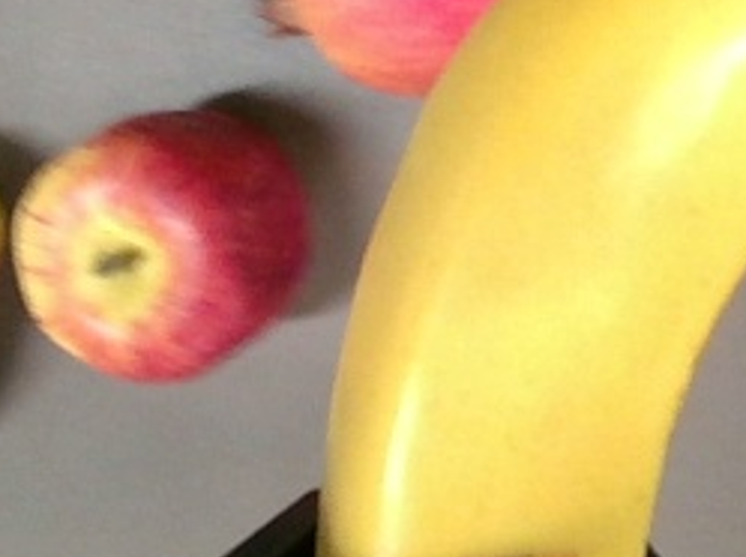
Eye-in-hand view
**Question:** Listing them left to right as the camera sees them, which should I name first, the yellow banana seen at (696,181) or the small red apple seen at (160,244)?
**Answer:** the small red apple

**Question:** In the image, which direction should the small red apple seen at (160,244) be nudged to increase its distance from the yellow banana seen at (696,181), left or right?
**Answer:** left

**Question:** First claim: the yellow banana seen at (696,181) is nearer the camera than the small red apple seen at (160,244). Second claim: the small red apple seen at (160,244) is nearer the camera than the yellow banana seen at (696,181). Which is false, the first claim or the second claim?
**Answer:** the second claim

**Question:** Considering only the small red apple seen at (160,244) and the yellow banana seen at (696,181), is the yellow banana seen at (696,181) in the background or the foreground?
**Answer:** the foreground

